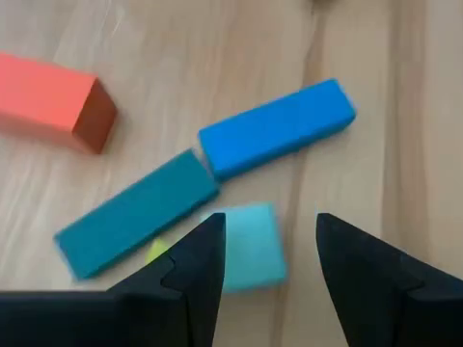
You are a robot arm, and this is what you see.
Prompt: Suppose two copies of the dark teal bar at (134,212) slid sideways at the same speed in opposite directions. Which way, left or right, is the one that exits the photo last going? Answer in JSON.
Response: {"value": "right"}

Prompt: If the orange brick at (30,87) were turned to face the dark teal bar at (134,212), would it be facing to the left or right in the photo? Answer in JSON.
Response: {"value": "right"}

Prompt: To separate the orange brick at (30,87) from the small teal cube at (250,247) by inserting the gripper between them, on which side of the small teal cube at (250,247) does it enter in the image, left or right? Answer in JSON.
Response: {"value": "left"}

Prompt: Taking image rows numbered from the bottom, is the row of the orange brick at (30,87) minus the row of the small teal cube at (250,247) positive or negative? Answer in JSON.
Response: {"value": "positive"}

